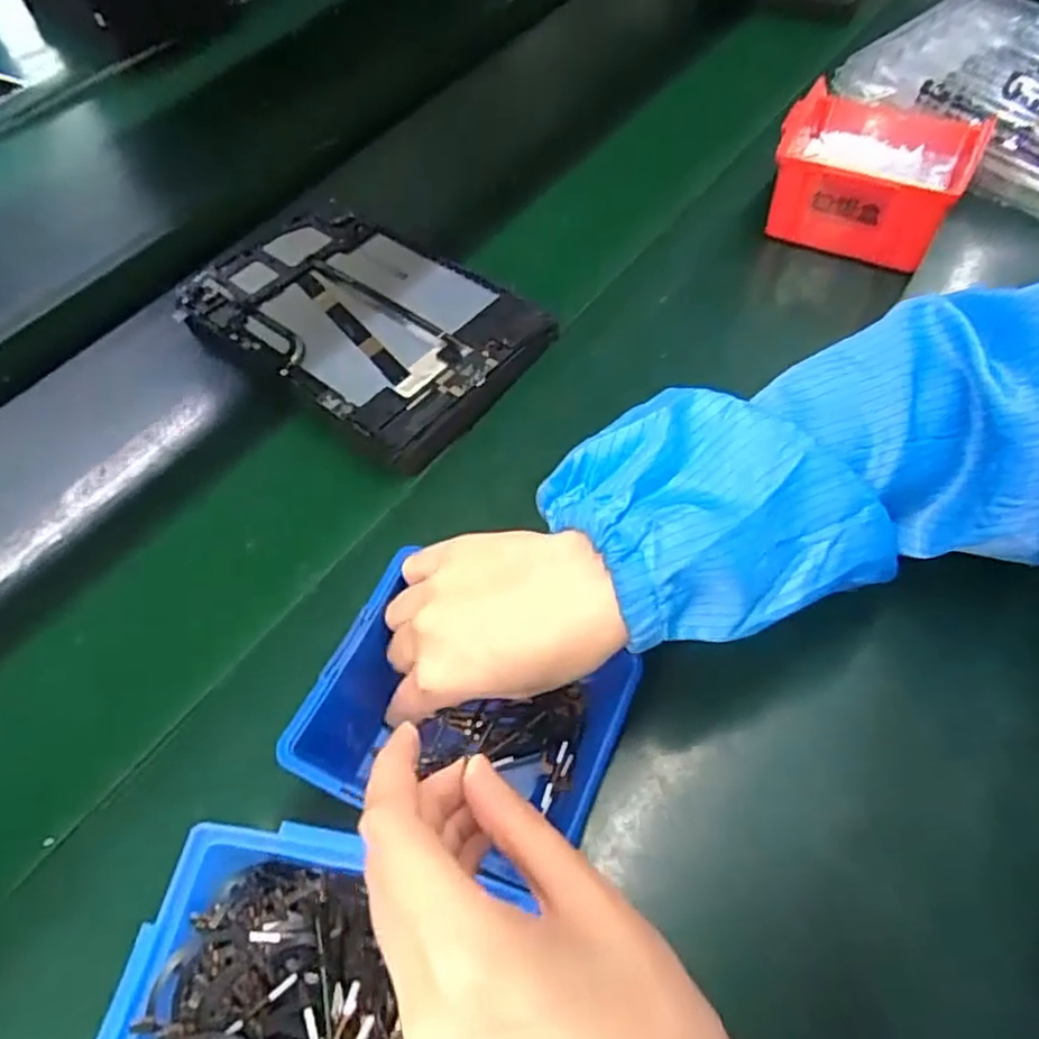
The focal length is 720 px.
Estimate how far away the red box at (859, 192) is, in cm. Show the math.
Edges: (777, 145), (965, 193)
Real span ≈ 14.6 cm
Span in pixels = sqrt((965 - 777)^2 + (193 - 145)^2) = 194 px
Depth = focal length * real span / span in pixels = 720 * 14.6 / 194 = 54.2 cm
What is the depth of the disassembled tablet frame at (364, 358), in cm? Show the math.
Edges: (242, 243), (487, 409)
Real span ≈ 21.2 cm
Span in pixels = sqrt((487 - 242)^2 + (409 - 243)^2) = 296 px
Depth = focal length * real span / span in pixels = 720 * 21.2 / 296 = 51.6 cm
